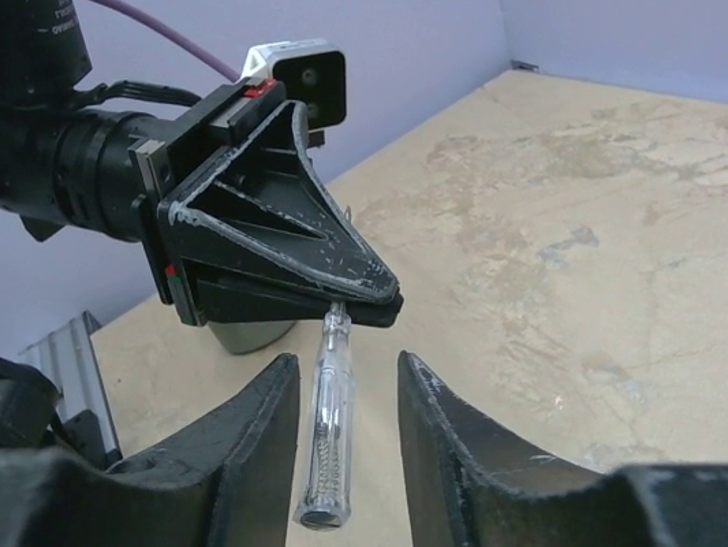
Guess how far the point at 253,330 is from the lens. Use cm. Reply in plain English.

Looking through the camera, the point at 253,330 is about 50.4 cm away.

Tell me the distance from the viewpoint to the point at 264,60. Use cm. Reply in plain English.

The distance from the camera to the point at 264,60 is 26.3 cm.

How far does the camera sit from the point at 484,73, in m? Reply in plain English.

The point at 484,73 sits 0.853 m from the camera.

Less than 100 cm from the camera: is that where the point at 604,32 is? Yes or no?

yes

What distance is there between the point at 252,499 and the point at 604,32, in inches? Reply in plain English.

Between the point at 252,499 and the point at 604,32, the distance is 30.7 in.

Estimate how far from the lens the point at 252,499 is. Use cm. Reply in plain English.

From where the picture was taken, the point at 252,499 is about 7.8 cm away.

